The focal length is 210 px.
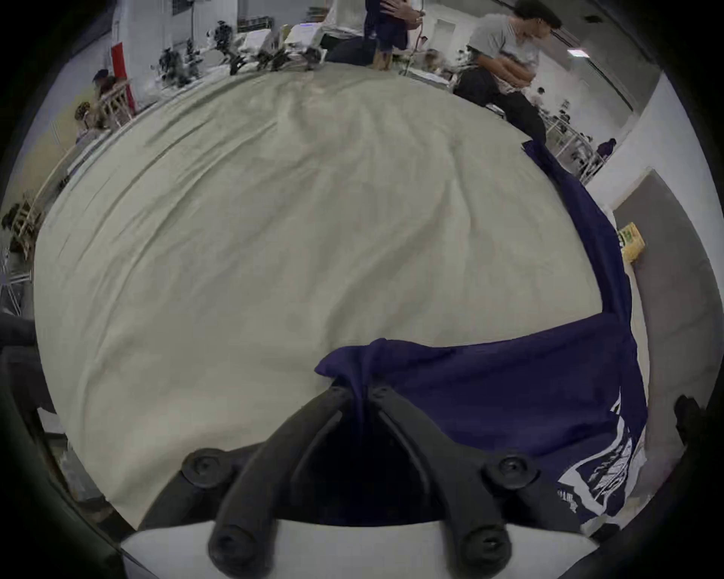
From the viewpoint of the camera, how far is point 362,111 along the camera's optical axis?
24.7 centimetres

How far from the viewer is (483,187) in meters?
0.21

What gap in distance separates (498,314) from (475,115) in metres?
0.56

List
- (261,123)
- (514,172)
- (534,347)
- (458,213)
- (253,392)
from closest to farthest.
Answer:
(253,392) < (534,347) < (458,213) < (261,123) < (514,172)

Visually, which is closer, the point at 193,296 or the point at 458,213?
the point at 193,296

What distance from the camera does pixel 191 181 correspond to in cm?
15.2

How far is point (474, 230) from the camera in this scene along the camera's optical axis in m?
0.17

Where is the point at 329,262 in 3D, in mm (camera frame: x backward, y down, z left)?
(-137, -18, 22)

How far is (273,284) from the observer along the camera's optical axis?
0.412 ft

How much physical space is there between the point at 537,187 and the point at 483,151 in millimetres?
118

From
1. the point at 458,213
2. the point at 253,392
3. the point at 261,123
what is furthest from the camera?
the point at 261,123

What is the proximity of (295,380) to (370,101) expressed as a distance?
41.1cm

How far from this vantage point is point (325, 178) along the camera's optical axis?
16.9 centimetres

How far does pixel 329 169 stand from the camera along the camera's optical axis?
175 millimetres

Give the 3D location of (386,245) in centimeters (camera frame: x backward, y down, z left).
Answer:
(-14.9, -3.1, -1.7)

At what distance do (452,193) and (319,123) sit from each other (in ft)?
0.61

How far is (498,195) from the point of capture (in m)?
0.21

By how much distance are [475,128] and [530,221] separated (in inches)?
10.62

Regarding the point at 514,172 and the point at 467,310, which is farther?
the point at 514,172

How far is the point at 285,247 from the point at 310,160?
10.4cm

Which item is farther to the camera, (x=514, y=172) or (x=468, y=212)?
(x=514, y=172)

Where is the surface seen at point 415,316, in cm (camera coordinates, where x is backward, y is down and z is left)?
(-13.2, 1.7, -3.4)

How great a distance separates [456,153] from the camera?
23.3cm
